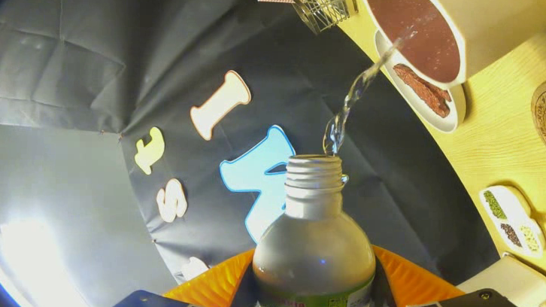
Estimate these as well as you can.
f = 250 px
Which is nearer in depth, the cup at (x=489, y=6) or the spot at (x=295, y=261)?
The cup at (x=489, y=6).
I need to know: is the spot at (x=368, y=160) over 100 centimetres from the camera? (yes/no)
No.
Now determine: the spot at (x=210, y=243) or the soda bottle at (x=314, y=291), which is farther from the camera?
The spot at (x=210, y=243).
